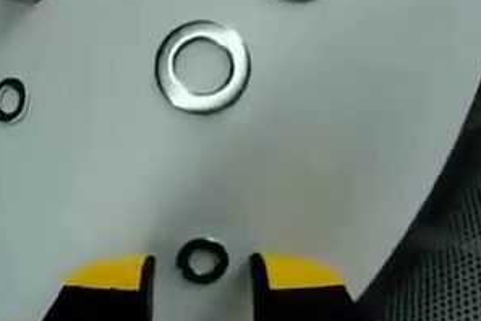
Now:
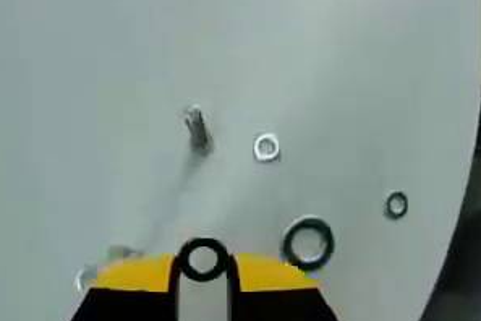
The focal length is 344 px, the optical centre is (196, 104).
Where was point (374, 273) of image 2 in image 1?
[391, 45]
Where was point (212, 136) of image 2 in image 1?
out of view
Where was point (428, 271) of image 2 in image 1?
[464, 79]
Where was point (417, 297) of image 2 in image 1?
[449, 113]
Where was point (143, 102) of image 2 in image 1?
out of view
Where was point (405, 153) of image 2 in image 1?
out of view
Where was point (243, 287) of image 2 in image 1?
on the gripper
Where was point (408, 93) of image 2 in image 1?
out of view
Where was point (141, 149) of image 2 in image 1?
out of view
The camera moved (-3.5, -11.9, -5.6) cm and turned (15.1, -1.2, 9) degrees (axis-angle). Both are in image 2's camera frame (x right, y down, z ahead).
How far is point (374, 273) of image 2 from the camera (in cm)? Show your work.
Match in image 1: (391, 45)
Lens distortion: too large to triangulate
Depth by eye: about 19.0 cm
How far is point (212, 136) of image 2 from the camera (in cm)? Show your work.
Match in image 1: out of view, so can't triangulate
Depth by eye: about 23.5 cm
